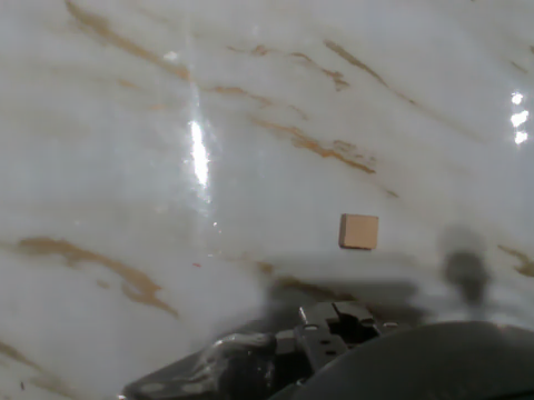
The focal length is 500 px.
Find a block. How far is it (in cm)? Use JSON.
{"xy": [358, 226], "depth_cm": 31.0}
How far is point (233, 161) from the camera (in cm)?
32.9
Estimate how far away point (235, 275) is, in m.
0.326
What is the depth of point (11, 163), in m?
0.323
